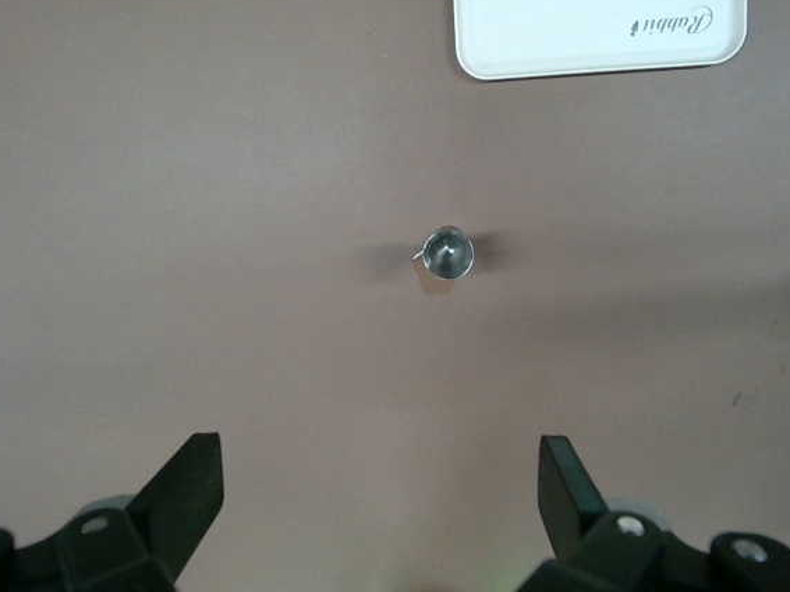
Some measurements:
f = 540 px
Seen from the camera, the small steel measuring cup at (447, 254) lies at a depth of 53 cm.
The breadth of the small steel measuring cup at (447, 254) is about 6 cm.
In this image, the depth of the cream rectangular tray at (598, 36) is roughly 58 cm.
